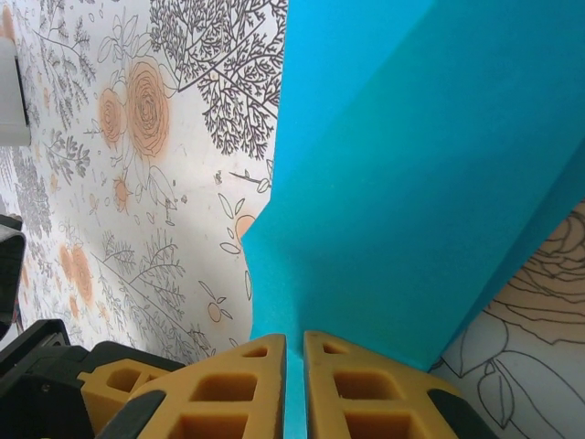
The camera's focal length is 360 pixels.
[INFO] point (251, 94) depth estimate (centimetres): 10.4
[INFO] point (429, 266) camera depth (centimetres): 6.6
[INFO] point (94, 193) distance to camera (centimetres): 21.6
